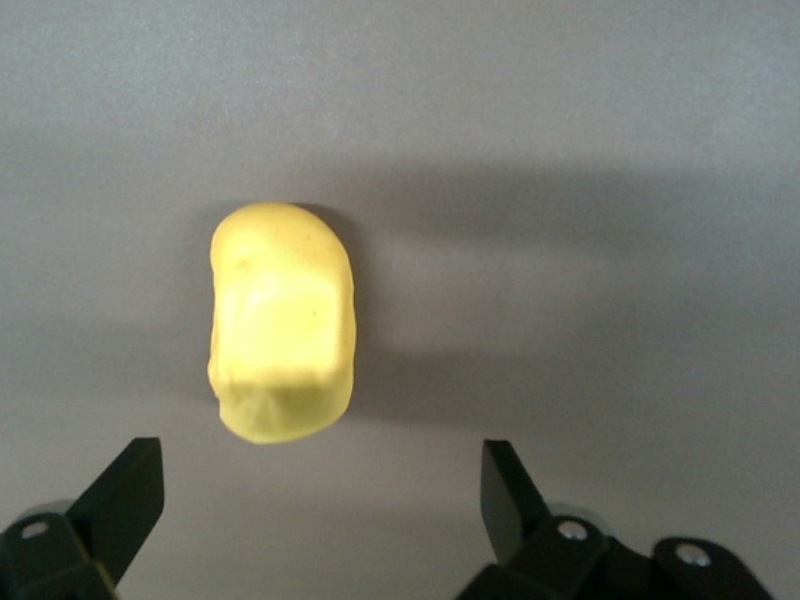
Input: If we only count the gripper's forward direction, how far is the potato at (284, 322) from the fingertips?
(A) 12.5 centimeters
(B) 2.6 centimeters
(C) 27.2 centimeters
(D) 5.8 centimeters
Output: (B)
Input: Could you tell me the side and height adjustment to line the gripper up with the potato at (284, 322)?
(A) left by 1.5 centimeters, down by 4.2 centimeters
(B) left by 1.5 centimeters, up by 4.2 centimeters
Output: (B)
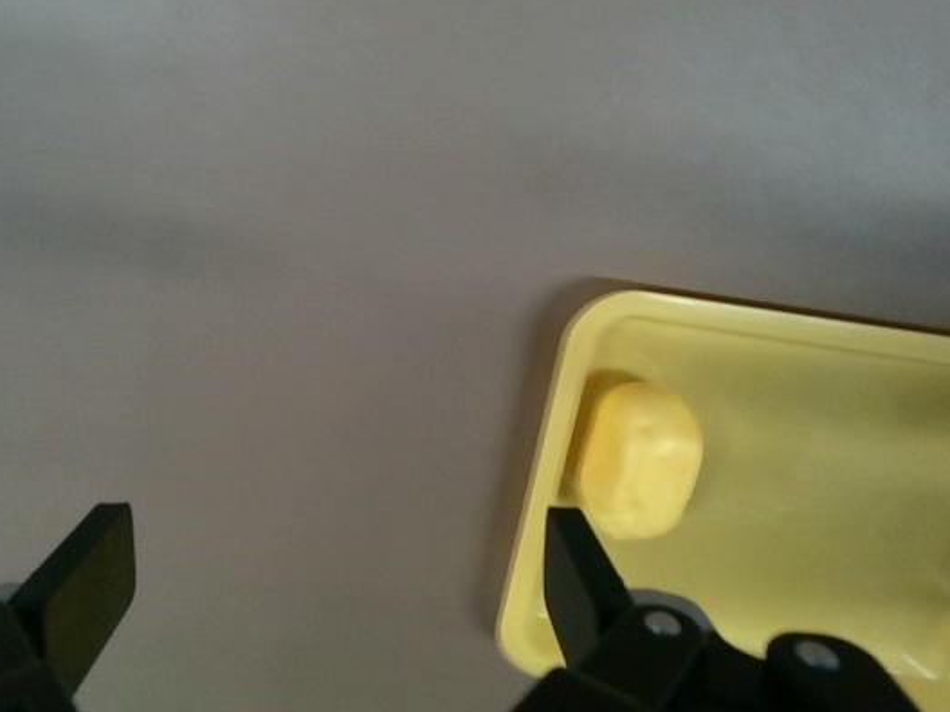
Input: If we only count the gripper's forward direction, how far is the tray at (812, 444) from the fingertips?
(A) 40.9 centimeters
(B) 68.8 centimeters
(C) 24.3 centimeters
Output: (C)
